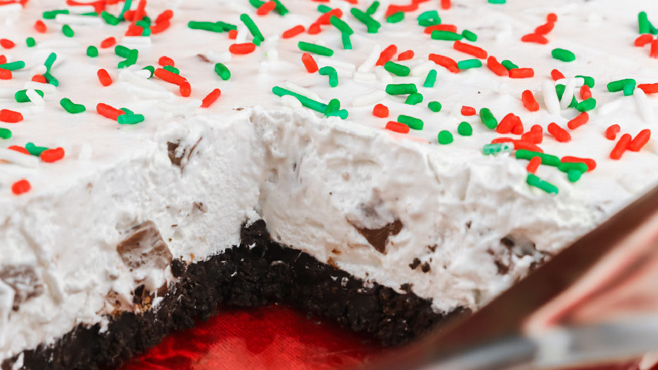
Q: Measure longest side of the green sprinkle at x=312, y=103.
A: About 0.013 m.
